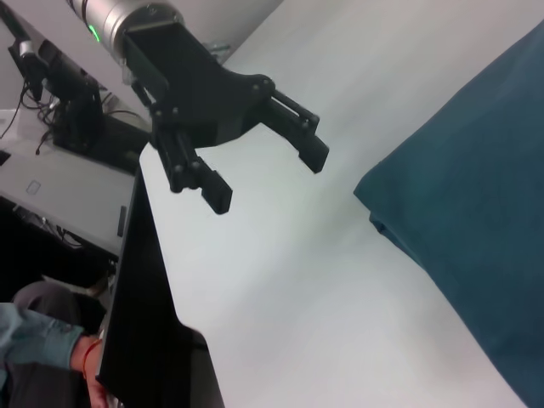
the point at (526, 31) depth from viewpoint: 40.1 centimeters
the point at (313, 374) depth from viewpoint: 35.5 centimeters
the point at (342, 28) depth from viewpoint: 59.7 centimeters
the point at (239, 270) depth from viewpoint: 47.1 centimeters
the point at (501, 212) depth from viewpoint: 32.8 centimeters
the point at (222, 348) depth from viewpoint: 42.9 centimeters
